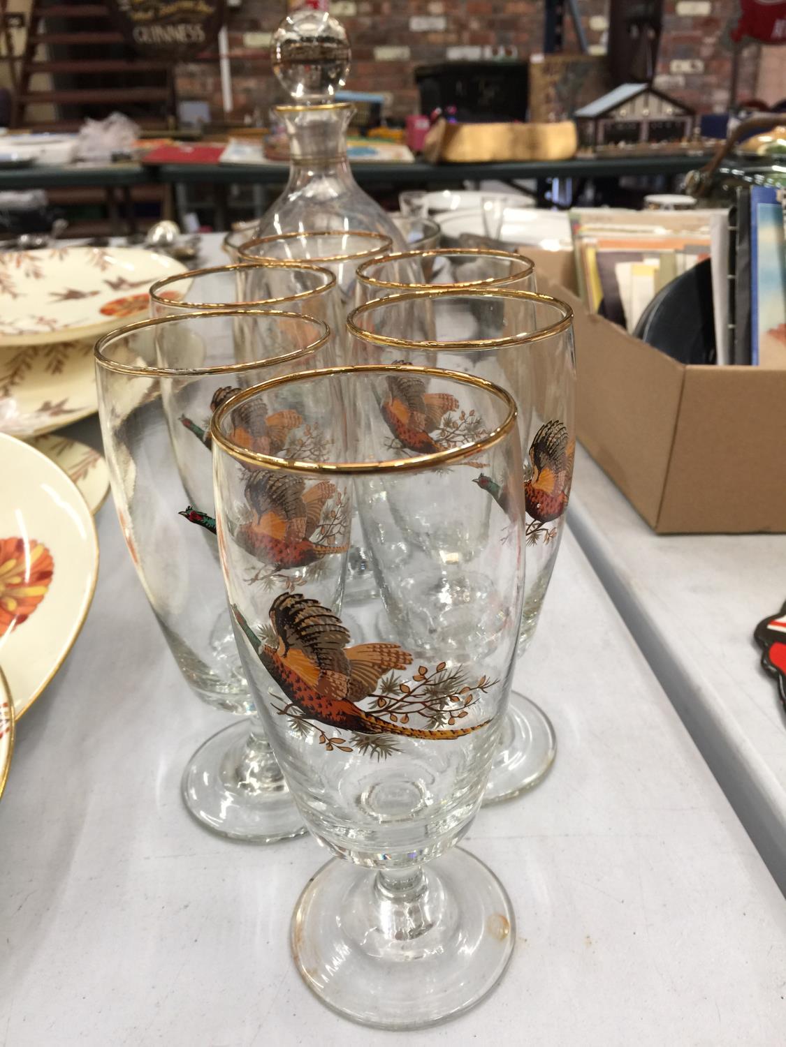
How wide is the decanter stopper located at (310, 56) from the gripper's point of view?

approximately 5.1 cm

